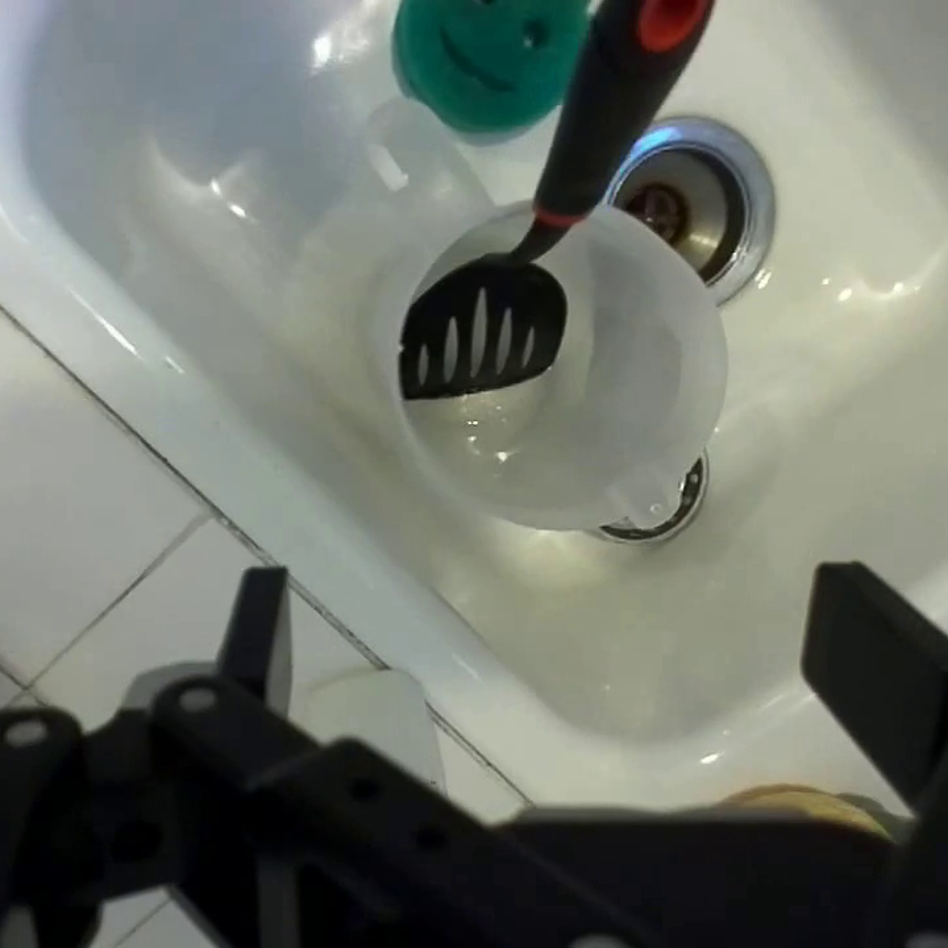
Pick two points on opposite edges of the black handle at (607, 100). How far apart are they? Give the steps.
True span ≈ 2.5 cm
Edge pixels: (572, 81), (650, 123)
Span in the image = √((650 − 572)² + (123 − 81)²) = 89 px
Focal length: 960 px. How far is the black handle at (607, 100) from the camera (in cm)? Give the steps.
Distance = focal length × true span ÷ span in the image = 960 × 2.5 ÷ 89 = 27.0 cm
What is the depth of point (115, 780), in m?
0.110
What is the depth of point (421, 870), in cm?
8.1
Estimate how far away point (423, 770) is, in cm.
35.8
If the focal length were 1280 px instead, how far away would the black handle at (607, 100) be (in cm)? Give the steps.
Distance = focal length × true span ÷ span in the image = 1280 × 2.5 ÷ 89 = 36.0 cm
